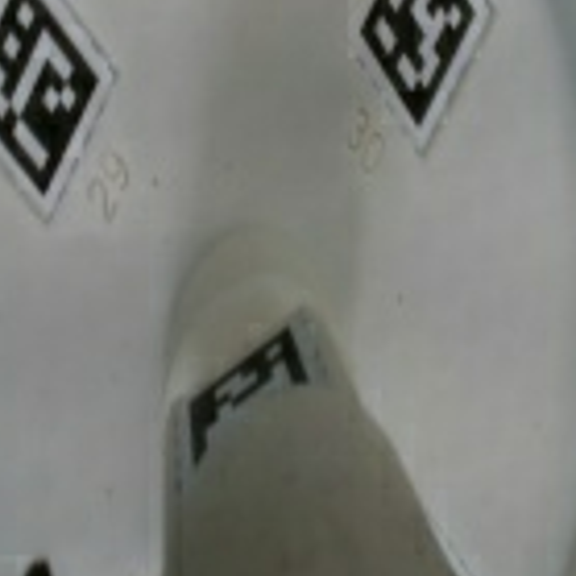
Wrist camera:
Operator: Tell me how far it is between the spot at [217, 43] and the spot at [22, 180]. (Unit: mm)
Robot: Looks like 47 millimeters.
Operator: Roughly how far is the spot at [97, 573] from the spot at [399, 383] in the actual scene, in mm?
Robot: Close to 80 millimeters.
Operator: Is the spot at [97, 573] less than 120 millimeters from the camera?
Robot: No
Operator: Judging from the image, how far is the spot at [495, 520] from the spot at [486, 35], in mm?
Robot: About 72 millimeters.
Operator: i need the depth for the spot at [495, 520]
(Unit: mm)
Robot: I'd say 177 millimeters.
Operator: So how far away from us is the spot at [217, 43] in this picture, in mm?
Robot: Estimated at 148 millimeters.
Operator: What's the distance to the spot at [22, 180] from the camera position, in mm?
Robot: I'd say 146 millimeters.
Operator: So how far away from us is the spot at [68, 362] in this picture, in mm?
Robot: It's about 154 millimeters away.
